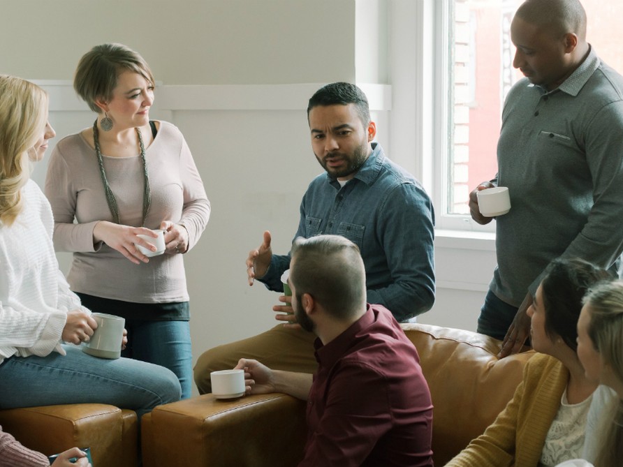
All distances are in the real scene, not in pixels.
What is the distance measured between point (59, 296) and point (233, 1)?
174 cm

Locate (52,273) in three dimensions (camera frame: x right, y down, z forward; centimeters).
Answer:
(-69, 11, 241)

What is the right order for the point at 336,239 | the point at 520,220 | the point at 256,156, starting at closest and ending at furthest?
the point at 336,239 < the point at 520,220 < the point at 256,156

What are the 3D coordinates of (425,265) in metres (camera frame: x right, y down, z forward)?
(0.31, 0.09, 2.45)

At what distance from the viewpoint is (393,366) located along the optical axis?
6.46 feet

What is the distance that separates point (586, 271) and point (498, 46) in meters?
2.09

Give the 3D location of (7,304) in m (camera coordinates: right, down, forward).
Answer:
(-0.75, 0.18, 2.24)

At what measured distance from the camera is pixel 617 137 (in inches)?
87.3

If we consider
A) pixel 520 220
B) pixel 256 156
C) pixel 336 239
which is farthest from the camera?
pixel 256 156

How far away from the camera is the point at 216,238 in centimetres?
389

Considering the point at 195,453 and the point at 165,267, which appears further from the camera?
the point at 165,267

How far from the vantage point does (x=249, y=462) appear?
2290mm

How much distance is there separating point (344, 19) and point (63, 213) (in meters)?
1.38

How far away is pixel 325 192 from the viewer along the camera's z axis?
2.73 m

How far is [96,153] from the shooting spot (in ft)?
9.12

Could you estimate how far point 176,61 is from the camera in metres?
3.91

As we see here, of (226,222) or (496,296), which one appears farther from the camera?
(226,222)

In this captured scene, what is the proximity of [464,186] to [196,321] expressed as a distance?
1314 mm

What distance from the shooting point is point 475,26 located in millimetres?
3706

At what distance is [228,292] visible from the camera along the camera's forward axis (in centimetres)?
391

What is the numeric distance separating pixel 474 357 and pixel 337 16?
1.71 metres

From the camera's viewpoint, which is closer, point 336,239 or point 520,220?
point 336,239

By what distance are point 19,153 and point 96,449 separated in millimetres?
766
